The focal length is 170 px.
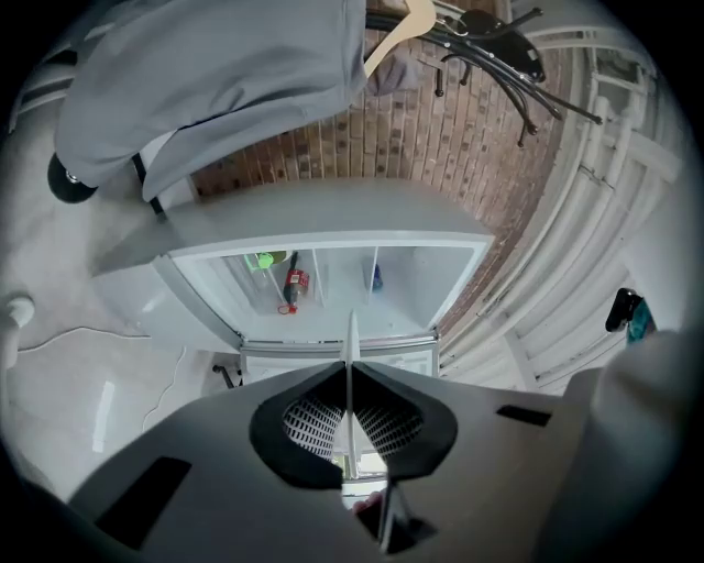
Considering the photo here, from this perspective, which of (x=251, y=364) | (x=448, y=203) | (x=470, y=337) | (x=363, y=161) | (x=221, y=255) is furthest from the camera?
(x=470, y=337)

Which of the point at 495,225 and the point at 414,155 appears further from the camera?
the point at 495,225

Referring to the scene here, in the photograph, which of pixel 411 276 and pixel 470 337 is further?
pixel 470 337

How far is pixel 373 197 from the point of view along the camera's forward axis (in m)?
0.458

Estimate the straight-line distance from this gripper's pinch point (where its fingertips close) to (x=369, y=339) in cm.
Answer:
54.5

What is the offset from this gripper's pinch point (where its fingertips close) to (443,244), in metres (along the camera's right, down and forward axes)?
(0.198, -0.126, 0.226)

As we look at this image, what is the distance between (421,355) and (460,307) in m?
1.317

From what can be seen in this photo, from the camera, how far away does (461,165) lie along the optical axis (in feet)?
2.131

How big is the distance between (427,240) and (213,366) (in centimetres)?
167.1

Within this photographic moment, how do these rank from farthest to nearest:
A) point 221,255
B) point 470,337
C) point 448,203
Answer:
point 470,337
point 448,203
point 221,255

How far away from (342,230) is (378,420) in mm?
289

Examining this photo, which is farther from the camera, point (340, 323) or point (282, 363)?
point (340, 323)

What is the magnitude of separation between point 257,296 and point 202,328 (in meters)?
0.286

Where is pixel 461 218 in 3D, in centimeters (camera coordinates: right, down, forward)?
(29.4, -15.8, 38.1)

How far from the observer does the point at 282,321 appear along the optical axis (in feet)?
2.161

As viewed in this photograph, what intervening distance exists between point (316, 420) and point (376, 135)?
86.6 centimetres

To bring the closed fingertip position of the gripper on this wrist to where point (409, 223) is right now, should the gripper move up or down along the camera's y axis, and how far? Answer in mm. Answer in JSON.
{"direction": "up", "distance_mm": 168}

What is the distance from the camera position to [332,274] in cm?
85.7

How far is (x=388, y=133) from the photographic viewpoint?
57.3 cm

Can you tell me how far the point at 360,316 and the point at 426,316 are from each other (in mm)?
268

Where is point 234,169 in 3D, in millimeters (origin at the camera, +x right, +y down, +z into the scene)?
(-539, -502, 598)

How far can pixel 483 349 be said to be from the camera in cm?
147.4

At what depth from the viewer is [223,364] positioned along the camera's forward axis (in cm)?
117.4

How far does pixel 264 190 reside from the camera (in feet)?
1.820

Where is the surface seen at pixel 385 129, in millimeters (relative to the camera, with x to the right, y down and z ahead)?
(148, -633, 560)

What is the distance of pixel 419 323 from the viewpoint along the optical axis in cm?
65.3

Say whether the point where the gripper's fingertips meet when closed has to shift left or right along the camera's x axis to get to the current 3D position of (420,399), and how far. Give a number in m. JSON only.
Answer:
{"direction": "right", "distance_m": 0.021}
